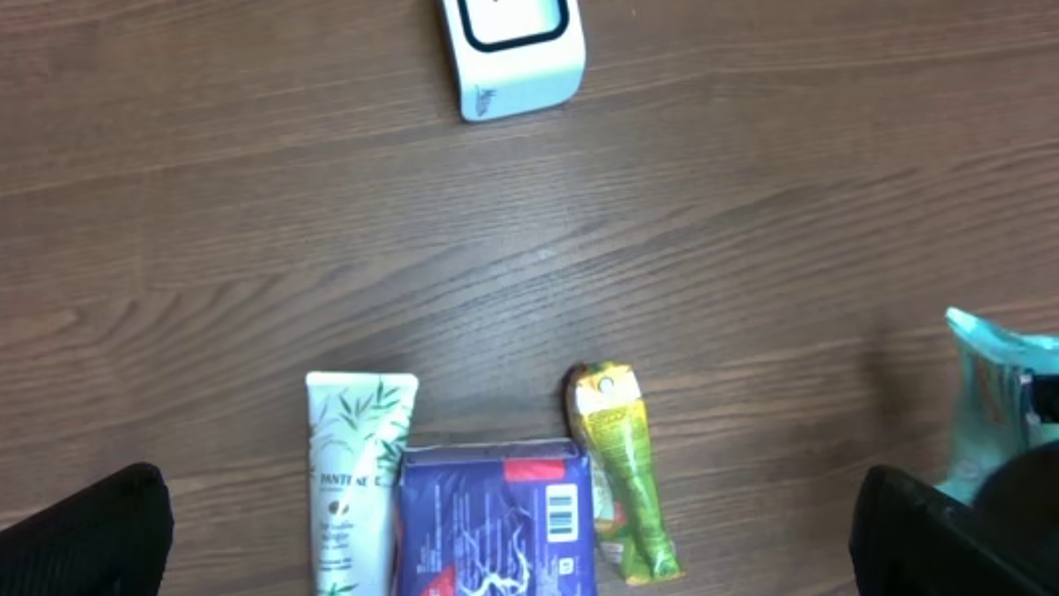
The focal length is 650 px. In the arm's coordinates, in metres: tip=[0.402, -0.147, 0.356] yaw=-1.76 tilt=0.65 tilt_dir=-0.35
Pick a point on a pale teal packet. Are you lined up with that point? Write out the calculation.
Pale teal packet: pixel (993, 436)
Going straight down, the gripper lands at: (431, 414)
Gap right in the picture ~ 0.293 m
Gap up in the picture ~ -0.005 m
Picture right, in the arm's axes = (cos(yaw), sin(yaw)) = (cos(-1.76), sin(-1.76)) = (-0.188, -0.982)
Picture up, in the arm's axes = (-sin(yaw), cos(yaw)) = (0.982, -0.188)
Move = gap right * picture right + gap up * picture up = 0.293 * (-0.188, -0.982) + (-0.005) * (0.982, -0.188) = (-0.060, -0.287) m
Goal = tip + move = (0.402, -0.147) + (-0.060, -0.287) = (0.342, -0.434) m
Distance to move = sqrt((-0.060)**2 + (-0.287)**2) = 0.293 m
Lined up (within 0.02 m)? 0.293 >= 0.02, so no
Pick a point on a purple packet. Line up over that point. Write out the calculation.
Purple packet: pixel (494, 498)
Going straight down, the gripper lands at: (431, 414)
Gap right in the picture ~ 0.038 m
Gap up in the picture ~ -0.048 m
Picture right, in the arm's axes = (cos(yaw), sin(yaw)) = (cos(-1.76), sin(-1.76)) = (-0.188, -0.982)
Picture up, in the arm's axes = (-sin(yaw), cos(yaw)) = (0.982, -0.188)
Move = gap right * picture right + gap up * picture up = 0.038 * (-0.188, -0.982) + (-0.048) * (0.982, -0.188) = (-0.054, -0.028) m
Goal = tip + move = (0.402, -0.147) + (-0.054, -0.028) = (0.348, -0.175) m
Distance to move = sqrt((-0.054)**2 + (-0.028)**2) = 0.061 m
Lined up before the move (within 0.02 m)? 0.061 >= 0.02, so no
